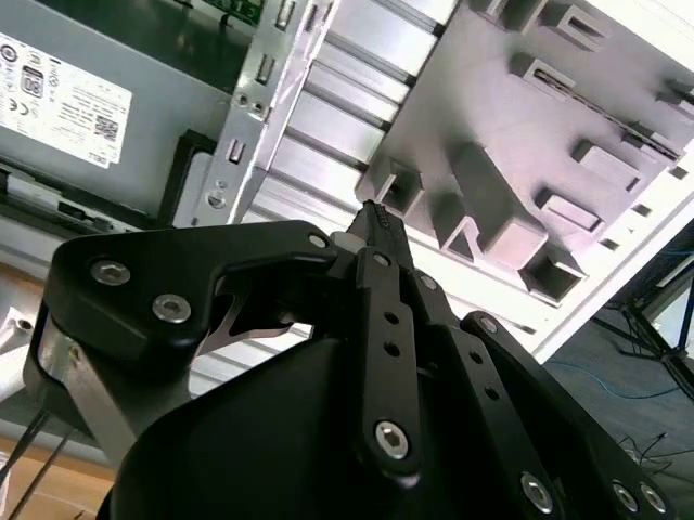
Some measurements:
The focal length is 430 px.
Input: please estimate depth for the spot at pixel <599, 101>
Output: Somewhere near 32.7 centimeters.
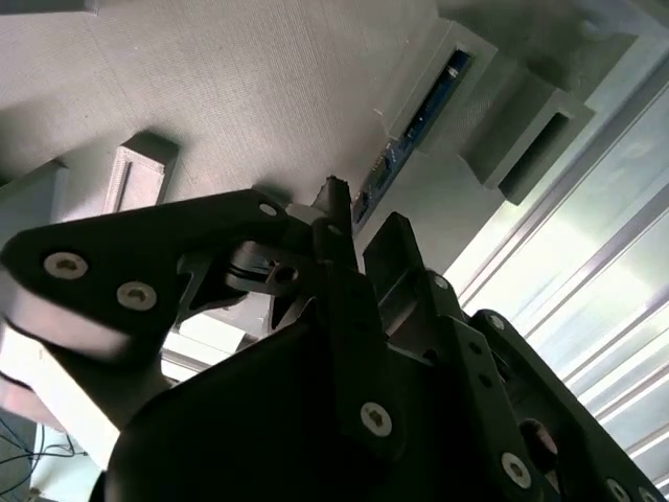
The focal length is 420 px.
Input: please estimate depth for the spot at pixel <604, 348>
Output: Somewhere near 20.8 centimeters.
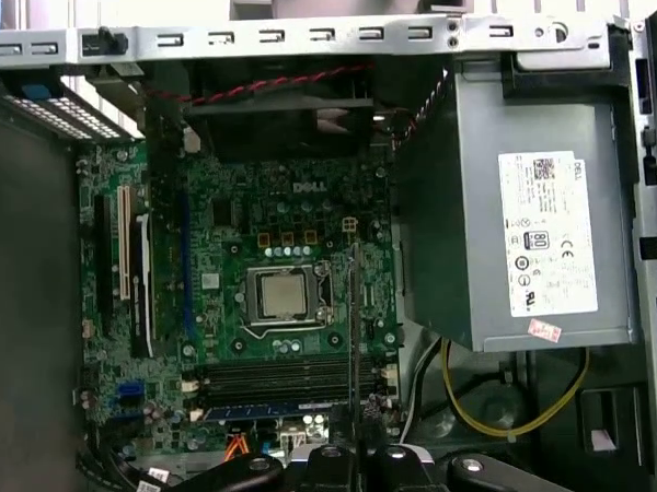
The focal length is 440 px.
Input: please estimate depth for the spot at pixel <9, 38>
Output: Somewhere near 18.7 centimeters.
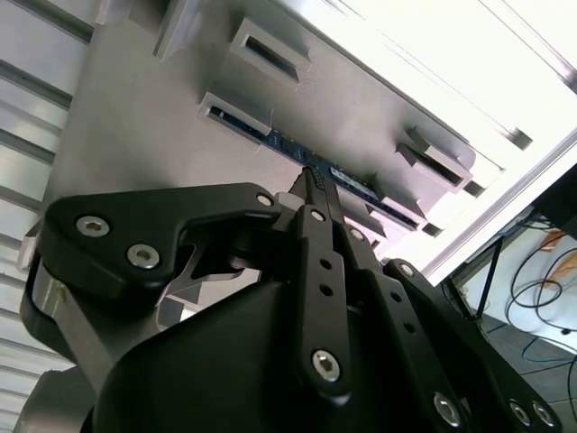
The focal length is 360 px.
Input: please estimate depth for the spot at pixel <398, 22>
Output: Somewhere near 17.9 centimeters.
